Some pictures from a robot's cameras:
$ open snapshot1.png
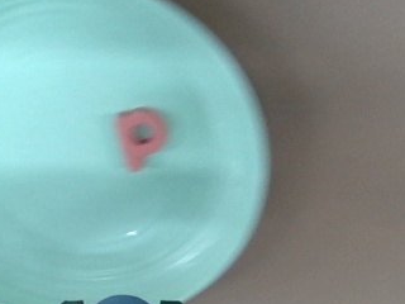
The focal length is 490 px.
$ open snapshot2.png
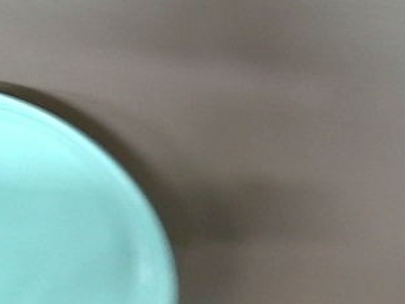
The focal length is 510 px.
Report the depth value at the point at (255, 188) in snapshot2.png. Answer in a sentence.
I'd estimate 252 mm.
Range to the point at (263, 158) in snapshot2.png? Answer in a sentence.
It's 246 mm away.
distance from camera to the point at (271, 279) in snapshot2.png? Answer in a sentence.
The depth is 272 mm.
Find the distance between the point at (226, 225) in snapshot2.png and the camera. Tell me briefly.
261 mm from the camera.
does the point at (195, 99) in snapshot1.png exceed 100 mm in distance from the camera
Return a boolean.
True
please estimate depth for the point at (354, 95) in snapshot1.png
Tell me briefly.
260 mm, roughly.
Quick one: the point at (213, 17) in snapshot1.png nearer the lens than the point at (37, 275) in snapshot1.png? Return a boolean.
True
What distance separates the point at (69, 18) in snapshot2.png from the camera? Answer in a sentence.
It's 225 mm away.
